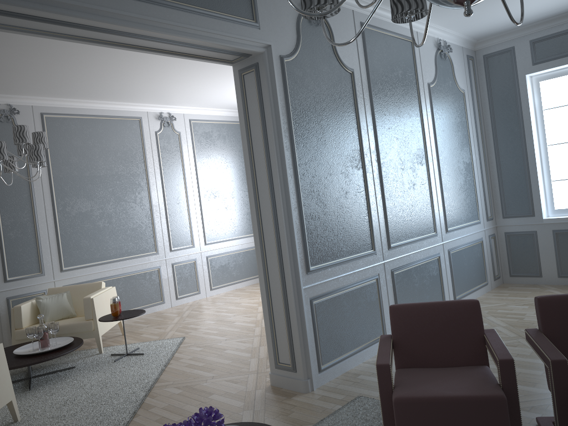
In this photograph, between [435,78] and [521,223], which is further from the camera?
[521,223]

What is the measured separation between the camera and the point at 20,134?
148 inches

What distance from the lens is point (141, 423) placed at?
299cm

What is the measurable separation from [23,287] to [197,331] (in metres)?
1.99

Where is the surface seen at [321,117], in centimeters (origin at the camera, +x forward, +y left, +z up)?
(347, -27, 62)

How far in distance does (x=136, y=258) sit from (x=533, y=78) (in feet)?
16.9

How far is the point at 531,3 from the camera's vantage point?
4464 millimetres

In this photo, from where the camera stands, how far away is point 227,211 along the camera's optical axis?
24.5ft

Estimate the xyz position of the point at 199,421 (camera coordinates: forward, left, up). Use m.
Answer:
(1.59, 0.27, -0.70)

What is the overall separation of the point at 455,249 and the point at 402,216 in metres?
0.97

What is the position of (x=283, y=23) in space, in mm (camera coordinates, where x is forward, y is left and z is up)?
(3265, 2, 1204)

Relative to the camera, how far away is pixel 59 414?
326 centimetres

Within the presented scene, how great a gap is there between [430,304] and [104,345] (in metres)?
3.71

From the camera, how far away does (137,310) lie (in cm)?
460

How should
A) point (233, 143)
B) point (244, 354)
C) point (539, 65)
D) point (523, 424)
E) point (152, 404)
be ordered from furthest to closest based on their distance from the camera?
point (233, 143), point (539, 65), point (244, 354), point (152, 404), point (523, 424)

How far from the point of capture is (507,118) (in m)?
5.40

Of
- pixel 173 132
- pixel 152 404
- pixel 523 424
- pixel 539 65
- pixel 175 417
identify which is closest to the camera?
pixel 523 424

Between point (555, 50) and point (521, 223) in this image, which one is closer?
point (555, 50)

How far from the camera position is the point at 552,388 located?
2.02 meters

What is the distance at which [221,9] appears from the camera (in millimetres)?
2880

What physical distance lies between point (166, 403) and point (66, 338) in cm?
162

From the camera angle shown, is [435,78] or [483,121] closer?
[435,78]

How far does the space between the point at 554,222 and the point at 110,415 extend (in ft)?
15.0
